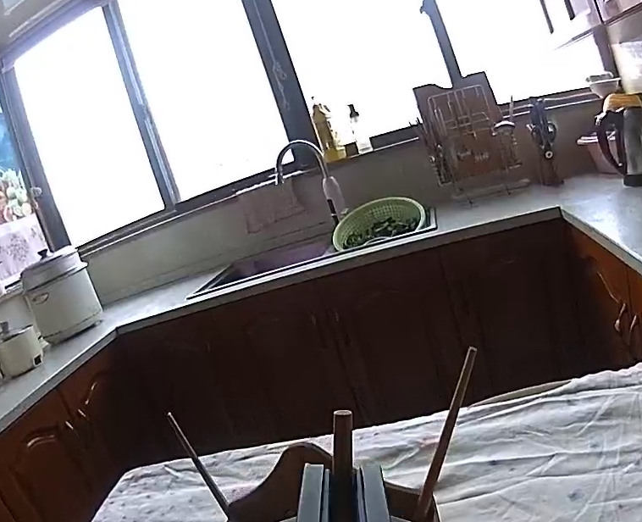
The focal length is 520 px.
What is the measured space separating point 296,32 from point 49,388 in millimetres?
1632

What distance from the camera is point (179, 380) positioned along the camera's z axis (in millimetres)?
1624

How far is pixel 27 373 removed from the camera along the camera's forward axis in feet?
4.672

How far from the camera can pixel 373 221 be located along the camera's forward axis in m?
1.756

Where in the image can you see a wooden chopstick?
(342,441)

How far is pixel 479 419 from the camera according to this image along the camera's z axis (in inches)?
21.98

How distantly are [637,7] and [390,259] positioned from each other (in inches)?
36.41

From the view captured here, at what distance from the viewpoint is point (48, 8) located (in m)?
2.111

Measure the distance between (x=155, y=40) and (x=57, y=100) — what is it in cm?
59.7

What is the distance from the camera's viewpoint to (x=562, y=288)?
130.7 cm

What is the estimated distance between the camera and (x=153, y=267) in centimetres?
219.4

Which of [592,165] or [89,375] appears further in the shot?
[592,165]

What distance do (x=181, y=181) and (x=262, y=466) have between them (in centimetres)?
187.0

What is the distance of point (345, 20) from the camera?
1989mm

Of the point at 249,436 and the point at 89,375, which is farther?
the point at 249,436

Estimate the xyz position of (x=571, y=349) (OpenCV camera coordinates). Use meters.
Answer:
(0.708, 0.232, 1.341)

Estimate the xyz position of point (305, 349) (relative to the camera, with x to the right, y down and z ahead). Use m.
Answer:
(-0.046, 0.259, 1.517)

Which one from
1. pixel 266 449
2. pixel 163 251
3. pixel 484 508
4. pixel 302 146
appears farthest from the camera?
pixel 163 251
